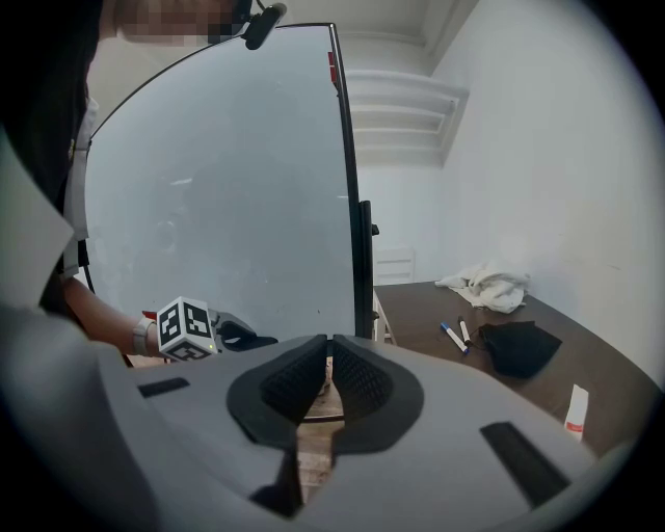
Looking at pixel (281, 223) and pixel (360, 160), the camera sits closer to pixel (281, 223).
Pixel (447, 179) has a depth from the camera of 45.4 inches.
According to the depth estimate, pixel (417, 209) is 52.1 inches from the camera.
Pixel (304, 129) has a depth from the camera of 10.1 inches.
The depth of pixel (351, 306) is 13.7 inches.
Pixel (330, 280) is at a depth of 13.0 inches.
